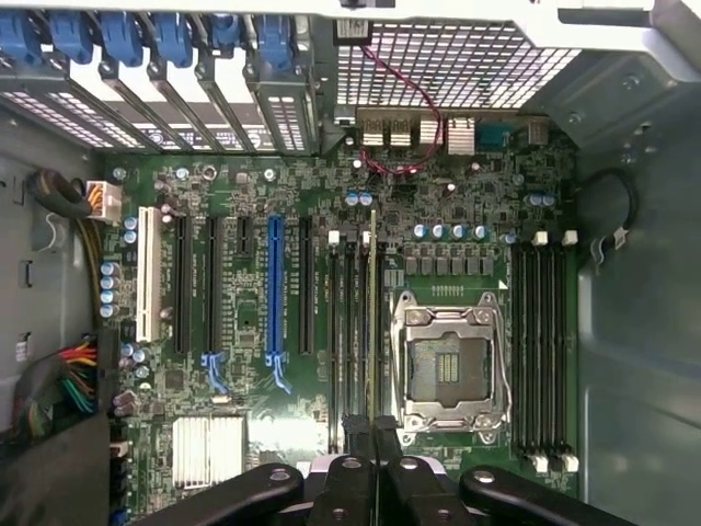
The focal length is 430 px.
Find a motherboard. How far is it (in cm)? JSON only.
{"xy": [290, 295], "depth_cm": 28.9}
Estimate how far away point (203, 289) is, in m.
0.29
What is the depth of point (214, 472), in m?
0.28
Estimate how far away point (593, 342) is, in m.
0.28
